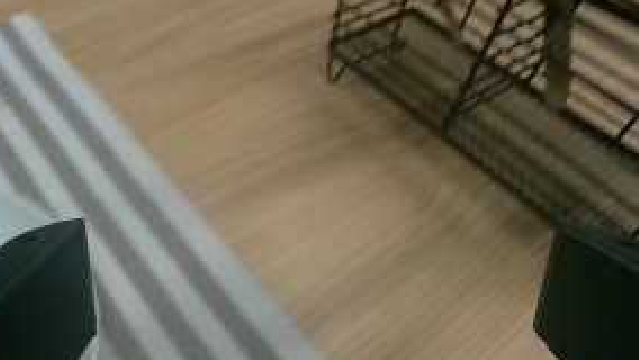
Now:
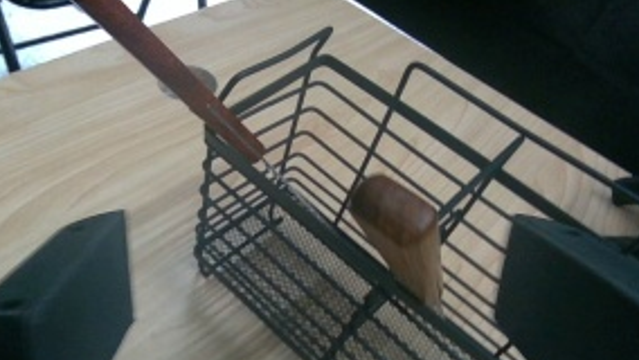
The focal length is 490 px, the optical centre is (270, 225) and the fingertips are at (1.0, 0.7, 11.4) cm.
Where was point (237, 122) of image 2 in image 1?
out of view
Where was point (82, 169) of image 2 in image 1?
[225, 3]
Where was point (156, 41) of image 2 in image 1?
out of view
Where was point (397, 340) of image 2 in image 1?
[520, 89]
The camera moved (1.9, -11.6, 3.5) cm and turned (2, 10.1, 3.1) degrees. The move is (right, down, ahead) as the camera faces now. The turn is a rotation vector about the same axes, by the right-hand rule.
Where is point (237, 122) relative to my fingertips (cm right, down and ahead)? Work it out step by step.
Same point in image 1: out of view, so can't triangulate
Estimated depth ≈ 19.2 cm
Right of the camera = (x − centre x) × depth / focal length = (237 − 270) × 19.2 / 490 = -1.3 cm
Down from the camera = (y − centre y) × depth / focal length = (122 − 225) × 19.2 / 490 = -4.0 cm
From the fingertips = (right, down, depth) − fingertips = (-1.3, -4.0, 19.2) − (1.0, 0.7, 11.4) = (-2.3, -4.7, 7.8) cm
Between the fingers? no
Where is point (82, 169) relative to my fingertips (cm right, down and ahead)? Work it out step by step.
Same point in image 1: (225, 3)
Lens distortion: small
Corrected for the turn = (225, 3) rotated by (-2, -10.1, -3.1) degrees = (125, 21)
Parallax in y = 21 − 169 = -148 px
Pixels from centre = 21 − 225 = -204 px
Depth = (focal length × move down − pixels from centre × move ahead) / parallax = (490 × (-11.6) − (-204) × 3.5) / (-148) = (-5684 − (-714)) / (-148) = -4970 / (-148) = 33.6 cm
Right of the camera = (x − centre x) × depth / focal length = (82 − 270) × 33.6 / 490 = -12.9 cm
Down from the camera = (y − centre y) × depth / focal length = (169 − 225) × 33.6 / 490 = -3.8 cm
From the fingertips = (right, down, depth) − fingertips = (-12.9, -3.8, 33.6) − (1.0, 0.7, 11.4) = (-13.9, -4.5, 22.2) cm
Between the fingers? no
